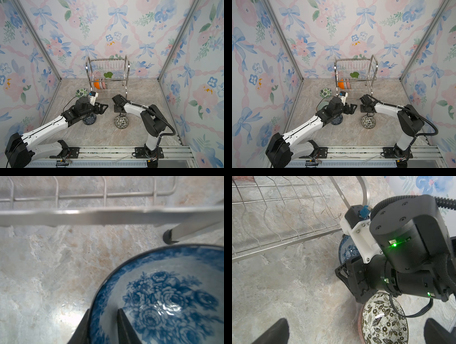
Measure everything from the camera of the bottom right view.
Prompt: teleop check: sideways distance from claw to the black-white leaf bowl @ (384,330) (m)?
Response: Best guess: 0.063 m right.

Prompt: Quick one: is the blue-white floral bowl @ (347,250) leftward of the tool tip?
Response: yes

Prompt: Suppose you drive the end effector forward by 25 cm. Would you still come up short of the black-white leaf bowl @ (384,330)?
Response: no

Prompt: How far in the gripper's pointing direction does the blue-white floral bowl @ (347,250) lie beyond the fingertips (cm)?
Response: 24.1 cm in the pointing direction.

